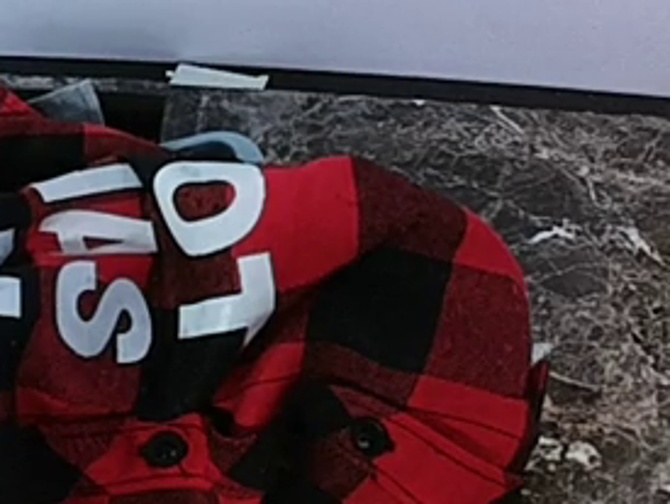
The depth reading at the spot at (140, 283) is 246 millimeters.
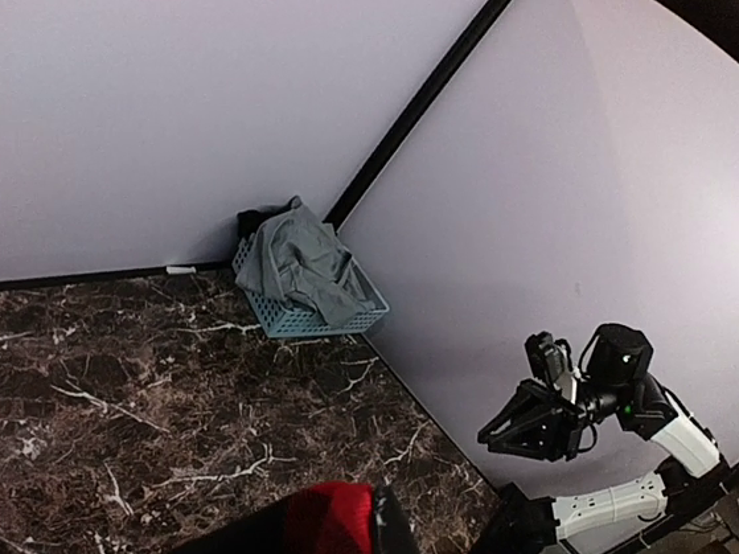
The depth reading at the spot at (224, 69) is 566 millimeters.
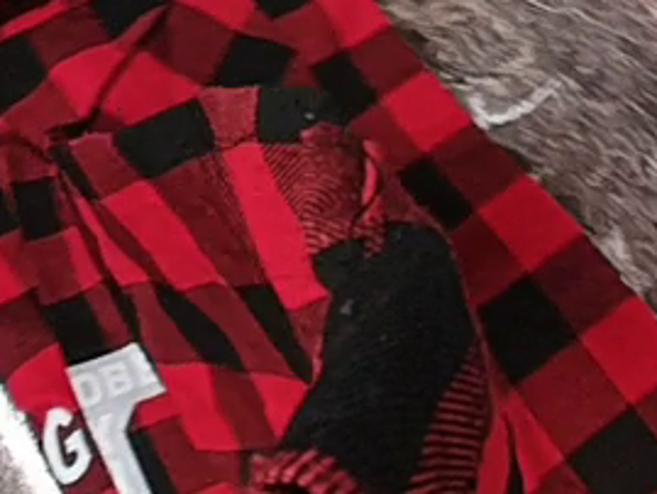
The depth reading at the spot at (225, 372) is 366 millimeters.
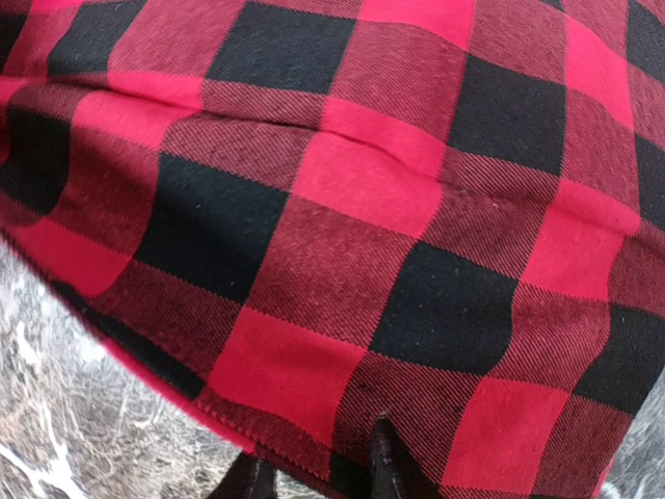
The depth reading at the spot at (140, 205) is 101 millimeters.
